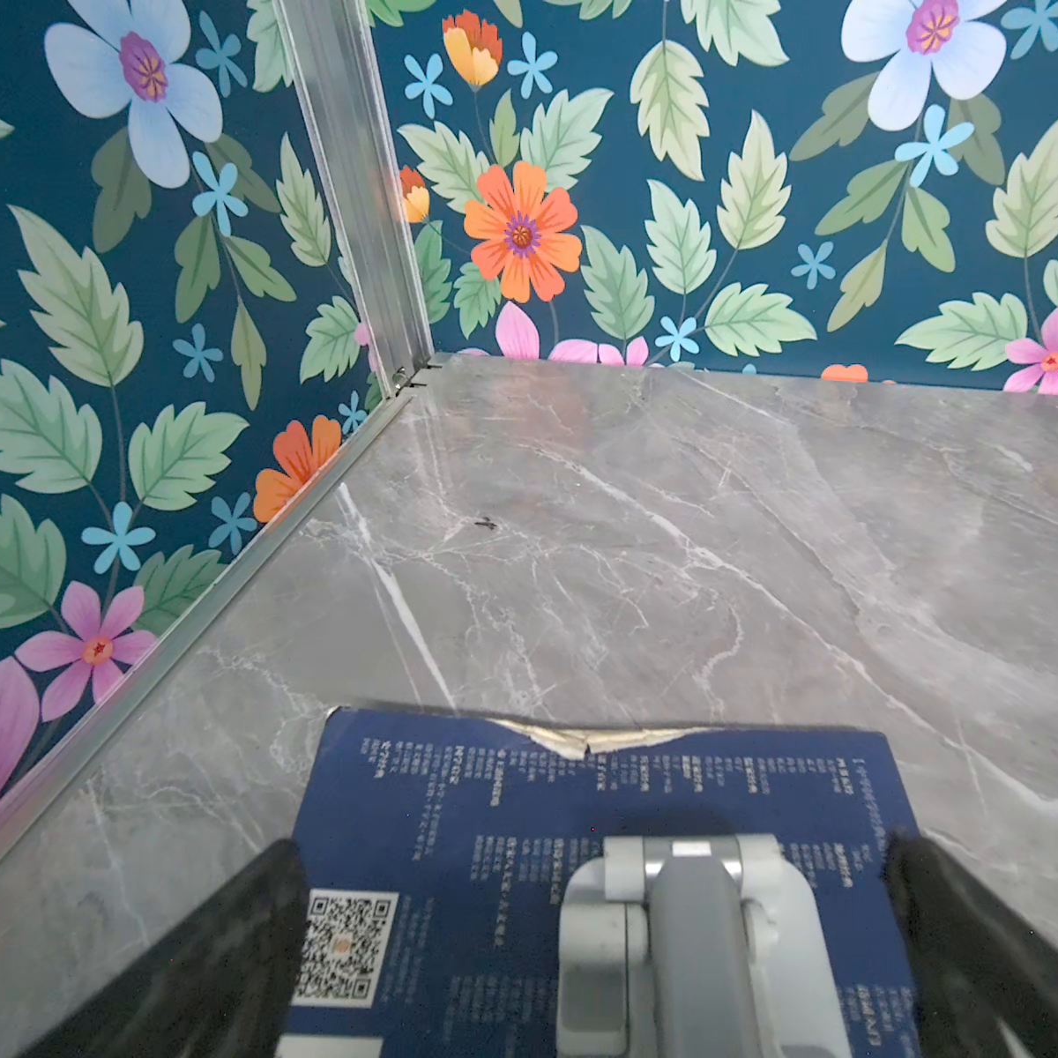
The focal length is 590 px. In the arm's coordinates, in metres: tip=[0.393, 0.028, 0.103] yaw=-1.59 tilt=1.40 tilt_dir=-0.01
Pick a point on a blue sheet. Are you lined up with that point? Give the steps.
Blue sheet: pixel (491, 796)
Spot straight below the gripper: (610, 1019)
Gap right in the picture: about -0.036 m
Gap up in the picture: about 0.057 m
Picture right, in the arm's axes = (cos(yaw), sin(yaw)) = (cos(-1.59), sin(-1.59)) = (-0.019, -1.000)
Picture up, in the arm's axes = (-sin(yaw), cos(yaw)) = (1.000, -0.019)
Move = gap right * picture right + gap up * picture up = -0.036 * (-0.019, -1.000) + 0.057 * (1.000, -0.019) = (0.058, 0.035) m
Target = tip + move = (0.393, 0.028) + (0.058, 0.035) = (0.451, 0.063) m
Distance to move = sqrt(0.058^2 + 0.035^2) = 0.068 m
Lined up (within 0.02 m)? 0.068 >= 0.02, so no
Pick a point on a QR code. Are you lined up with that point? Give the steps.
QR code: pixel (343, 949)
Spot straight below the gripper: (610, 1019)
Gap right in the picture: about -0.069 m
Gap up in the picture: about 0.020 m
Picture right, in the arm's axes = (cos(yaw), sin(yaw)) = (cos(-1.59), sin(-1.59)) = (-0.019, -1.000)
Picture up, in the arm's axes = (-sin(yaw), cos(yaw)) = (1.000, -0.019)
Move = gap right * picture right + gap up * picture up = -0.069 * (-0.019, -1.000) + 0.020 * (1.000, -0.019) = (0.021, 0.069) m
Target = tip + move = (0.393, 0.028) + (0.021, 0.069) = (0.414, 0.097) m
Distance to move = sqrt(0.021^2 + 0.069^2) = 0.072 m
Lined up (within 0.02 m)? 0.072 >= 0.02, so no
